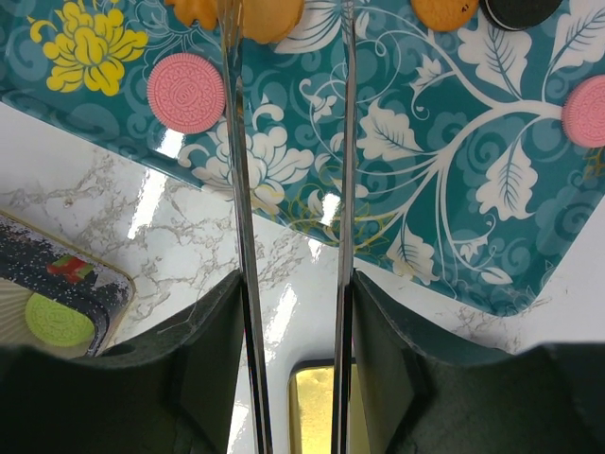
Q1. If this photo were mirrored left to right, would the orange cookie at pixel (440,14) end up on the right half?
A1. no

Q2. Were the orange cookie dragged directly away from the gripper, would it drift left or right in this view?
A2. right

